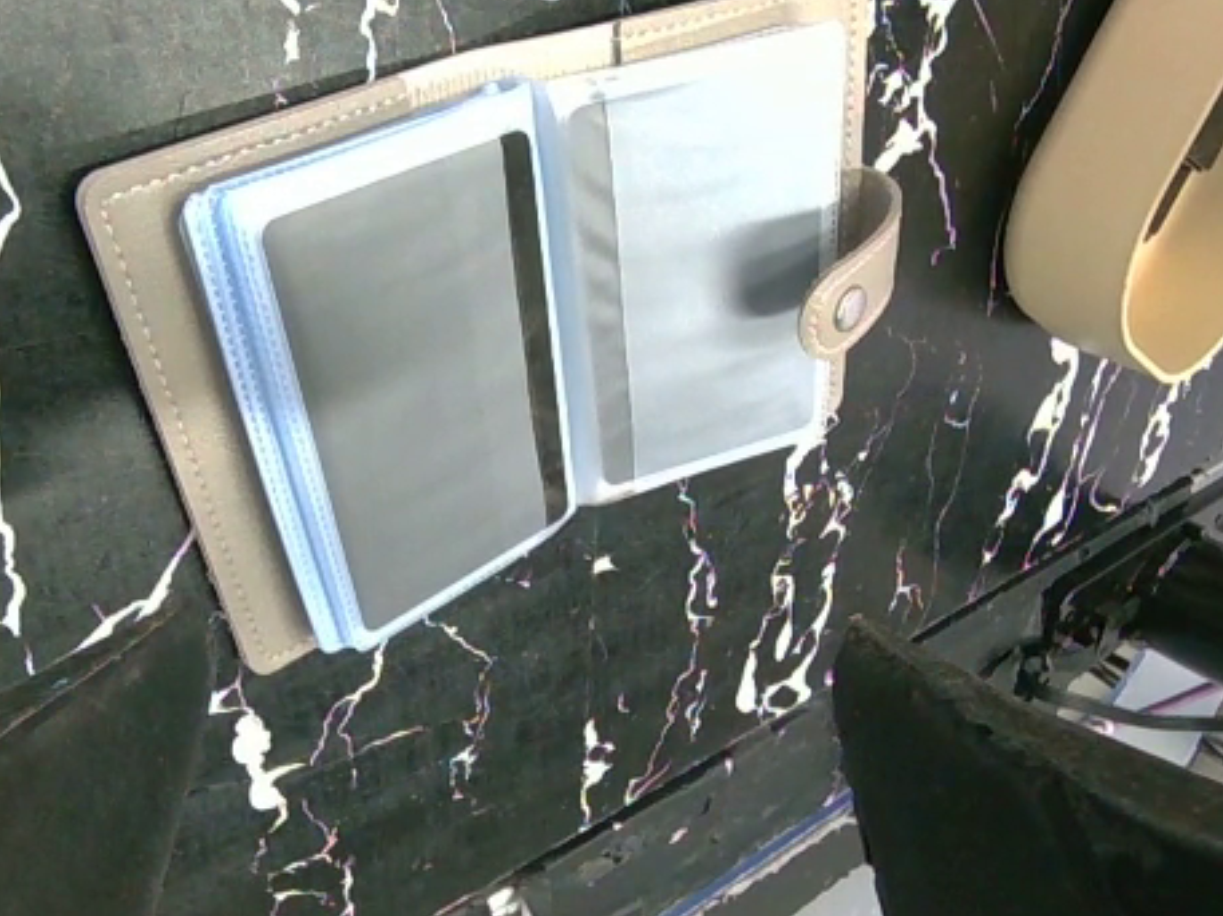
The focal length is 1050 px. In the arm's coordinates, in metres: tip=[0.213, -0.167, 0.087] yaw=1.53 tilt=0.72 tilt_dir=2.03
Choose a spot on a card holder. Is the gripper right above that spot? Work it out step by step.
Card holder: at (421, 333)
Going straight down, the gripper lands at: (332, 472)
Error right in the image ~ 0.020 m
Error up in the image ~ 0.021 m
Image right, in the arm's axes = (cos(yaw), sin(yaw)) = (cos(1.53), sin(1.53)) = (0.041, 0.999)
Image up, in the arm's axes = (-sin(yaw), cos(yaw)) = (-0.999, 0.041)
Move = error right * image right + error up * image up = 0.020 * (0.041, 0.999) + 0.021 * (-0.999, 0.041) = (-0.020, 0.021) m
New position = tip + move = (0.213, -0.167) + (-0.020, 0.021) = (0.193, -0.146) m
Length of the move = sqrt((-0.020)**2 + 0.021**2) = 0.029 m
Lined up (within 0.02 m)? 0.029 >= 0.02, so no
